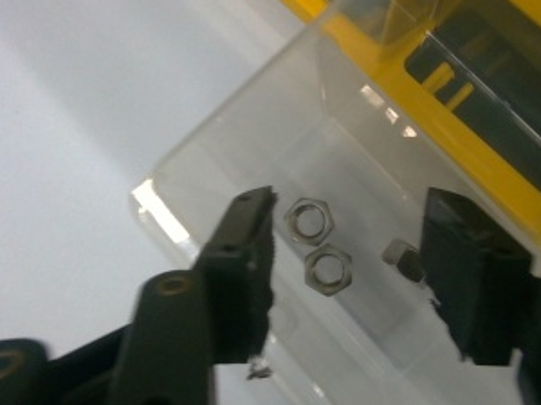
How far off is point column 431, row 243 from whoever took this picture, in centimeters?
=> Roughly 9.5cm.
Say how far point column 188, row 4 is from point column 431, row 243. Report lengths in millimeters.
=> Approximately 211mm.
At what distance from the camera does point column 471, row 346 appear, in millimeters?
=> It's roughly 75mm from the lens.
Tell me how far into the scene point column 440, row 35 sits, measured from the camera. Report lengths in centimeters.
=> Point column 440, row 35 sits about 18.8cm away.
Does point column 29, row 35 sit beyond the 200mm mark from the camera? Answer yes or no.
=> yes
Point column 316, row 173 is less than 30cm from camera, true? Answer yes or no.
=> yes
